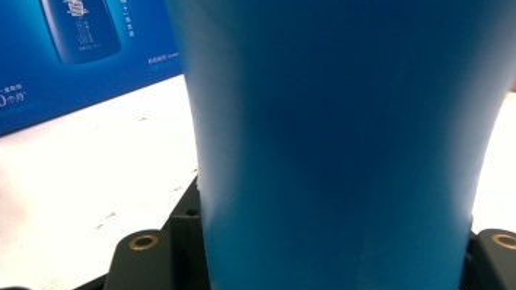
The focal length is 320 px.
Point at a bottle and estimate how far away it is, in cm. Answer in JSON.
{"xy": [77, 15], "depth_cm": 31.2}
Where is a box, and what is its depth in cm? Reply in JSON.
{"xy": [69, 48], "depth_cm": 31.5}
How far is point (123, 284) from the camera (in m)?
0.060
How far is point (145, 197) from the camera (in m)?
0.214
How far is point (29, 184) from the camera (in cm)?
23.1
